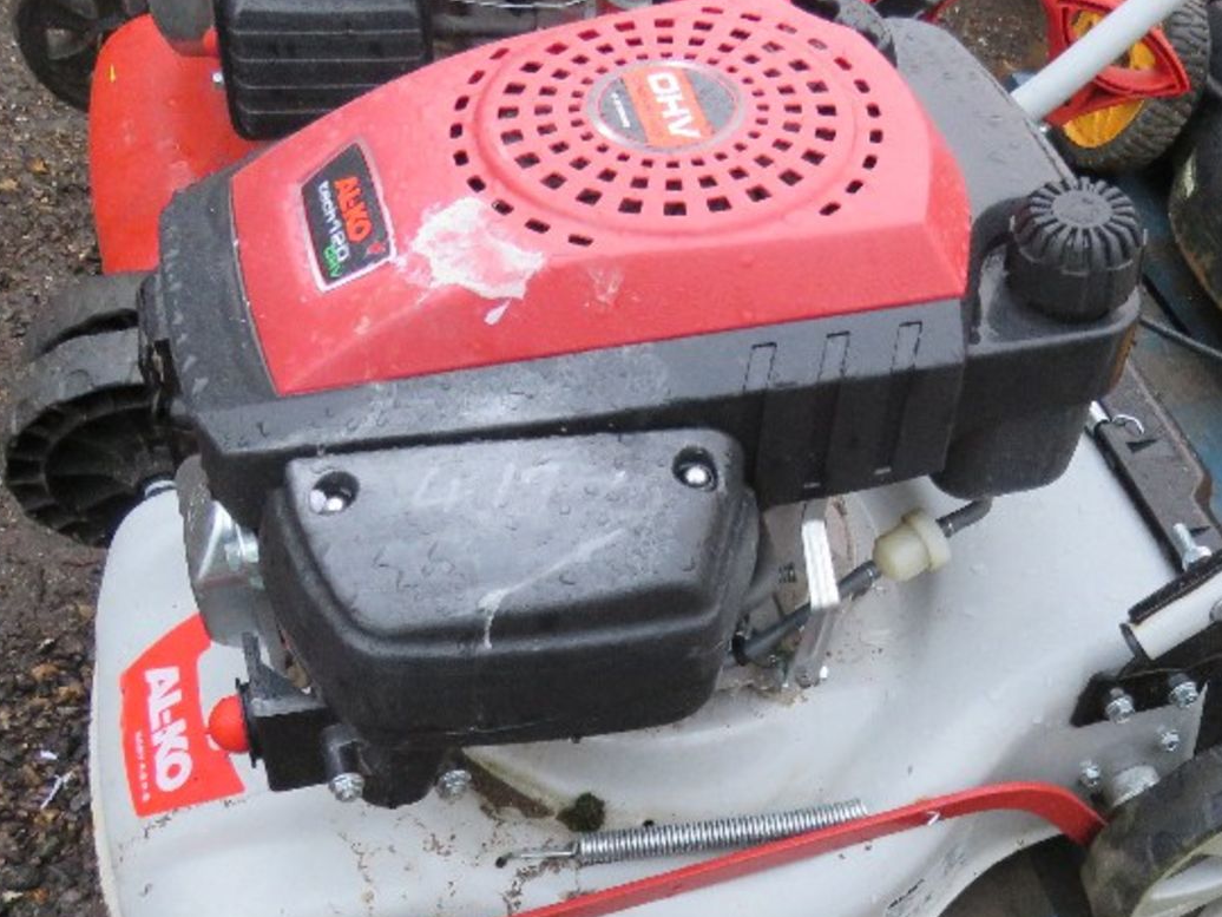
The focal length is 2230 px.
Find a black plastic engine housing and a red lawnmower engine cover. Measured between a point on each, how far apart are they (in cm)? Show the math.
Black plastic engine housing: pixel (512, 581), depth ≈ 78.5 cm
Red lawnmower engine cover: pixel (615, 349), depth ≈ 83.1 cm
Difference across the image ≈ 9.3 cm
Depth difference = 83.1 - 78.5 = 4.6 cm
Straight-line distance = sqrt(difference across the image^2 + depth difference^2) = sqrt(9.3^2 + 4.6^2) = 10.4 cm
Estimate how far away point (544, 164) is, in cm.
85.1
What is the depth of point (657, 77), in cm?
88.1
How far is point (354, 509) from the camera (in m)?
0.793
